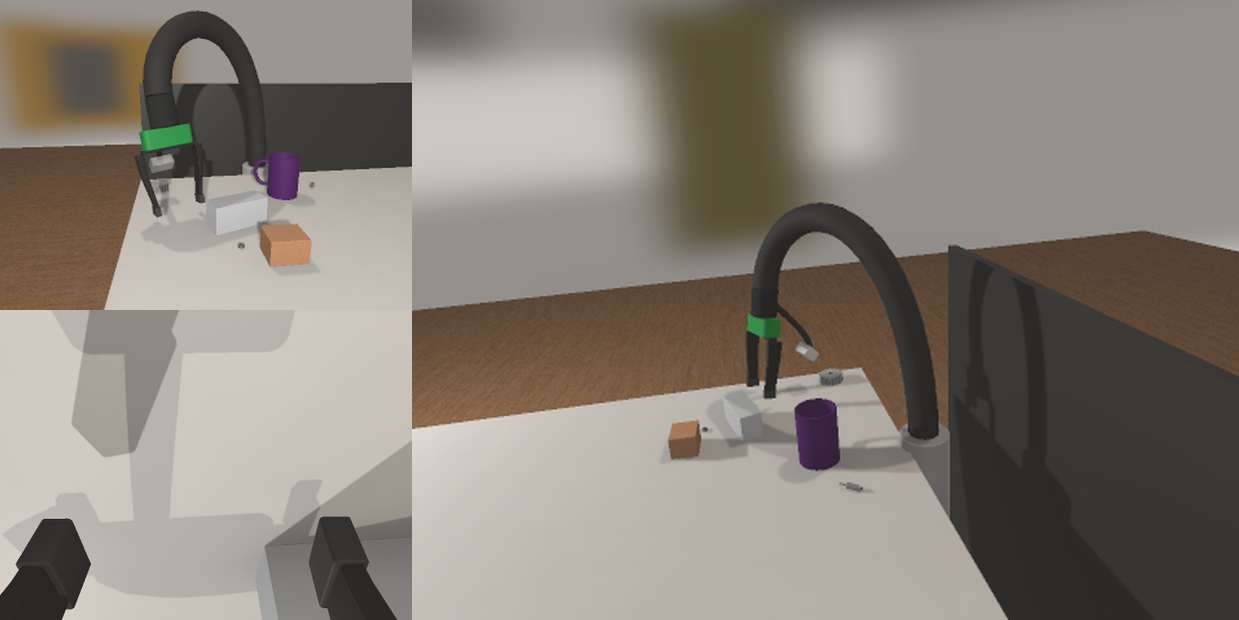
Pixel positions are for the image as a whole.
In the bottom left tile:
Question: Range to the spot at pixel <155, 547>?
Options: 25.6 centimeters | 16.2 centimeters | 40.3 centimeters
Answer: 16.2 centimeters

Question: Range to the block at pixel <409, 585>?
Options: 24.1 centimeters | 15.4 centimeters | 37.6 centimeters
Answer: 15.4 centimeters

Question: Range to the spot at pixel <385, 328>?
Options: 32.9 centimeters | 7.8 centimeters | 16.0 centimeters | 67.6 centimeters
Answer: 7.8 centimeters

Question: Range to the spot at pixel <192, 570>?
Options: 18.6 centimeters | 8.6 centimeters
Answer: 18.6 centimeters

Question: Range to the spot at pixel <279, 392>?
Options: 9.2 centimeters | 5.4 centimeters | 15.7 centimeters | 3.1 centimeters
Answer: 9.2 centimeters

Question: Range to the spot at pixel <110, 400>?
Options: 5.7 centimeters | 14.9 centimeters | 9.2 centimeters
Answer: 9.2 centimeters

